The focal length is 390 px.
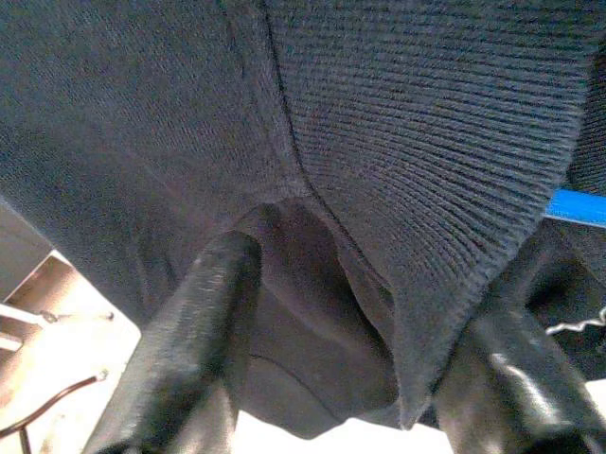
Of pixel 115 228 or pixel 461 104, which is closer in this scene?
pixel 461 104

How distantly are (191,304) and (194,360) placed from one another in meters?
0.010

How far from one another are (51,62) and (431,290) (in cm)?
10.3

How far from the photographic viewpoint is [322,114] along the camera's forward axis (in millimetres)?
81

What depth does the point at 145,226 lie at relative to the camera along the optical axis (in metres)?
0.147

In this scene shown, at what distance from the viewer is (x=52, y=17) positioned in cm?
8.7

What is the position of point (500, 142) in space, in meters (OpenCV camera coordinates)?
(0.031, -0.013, 0.062)

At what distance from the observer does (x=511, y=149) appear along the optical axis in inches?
2.41

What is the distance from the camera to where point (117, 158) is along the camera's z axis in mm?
120

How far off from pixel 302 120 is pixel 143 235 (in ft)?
0.310

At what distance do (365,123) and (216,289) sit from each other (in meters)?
0.042

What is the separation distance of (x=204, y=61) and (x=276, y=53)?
18 mm

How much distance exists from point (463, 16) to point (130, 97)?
78 millimetres

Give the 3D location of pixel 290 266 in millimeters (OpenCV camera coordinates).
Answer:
(-6, 15, 136)

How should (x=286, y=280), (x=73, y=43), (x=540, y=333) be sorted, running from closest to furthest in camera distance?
(x=540, y=333) < (x=73, y=43) < (x=286, y=280)

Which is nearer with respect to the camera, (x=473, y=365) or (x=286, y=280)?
(x=473, y=365)

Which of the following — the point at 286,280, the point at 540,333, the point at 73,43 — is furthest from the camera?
the point at 286,280

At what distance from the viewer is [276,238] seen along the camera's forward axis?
4.99 inches

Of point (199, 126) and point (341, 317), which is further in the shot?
point (341, 317)

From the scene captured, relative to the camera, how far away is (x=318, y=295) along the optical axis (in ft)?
0.475

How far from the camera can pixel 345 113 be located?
0.254 ft

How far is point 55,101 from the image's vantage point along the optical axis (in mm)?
105

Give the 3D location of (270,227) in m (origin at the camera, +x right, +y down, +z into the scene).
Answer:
(-0.012, 0.001, 0.124)
